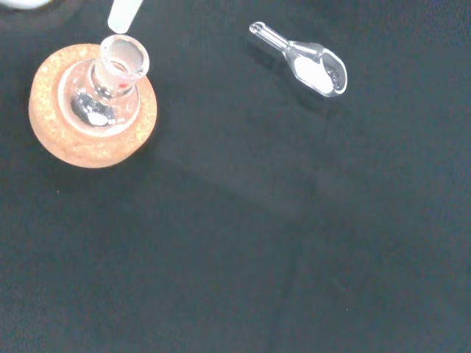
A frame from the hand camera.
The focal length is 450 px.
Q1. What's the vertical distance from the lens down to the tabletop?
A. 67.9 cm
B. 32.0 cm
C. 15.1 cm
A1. B. 32.0 cm

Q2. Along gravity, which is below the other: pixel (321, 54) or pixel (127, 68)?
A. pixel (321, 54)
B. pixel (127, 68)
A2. A. pixel (321, 54)

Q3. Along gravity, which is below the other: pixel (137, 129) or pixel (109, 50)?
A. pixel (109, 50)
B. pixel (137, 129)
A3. B. pixel (137, 129)

